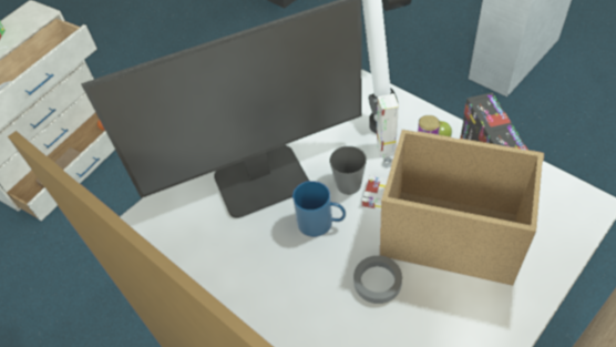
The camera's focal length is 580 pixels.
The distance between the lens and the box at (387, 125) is 4.6ft.
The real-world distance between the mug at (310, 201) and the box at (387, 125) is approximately 0.9ft.
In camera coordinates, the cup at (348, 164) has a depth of 4.8ft.
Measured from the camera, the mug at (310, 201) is 4.6ft away.
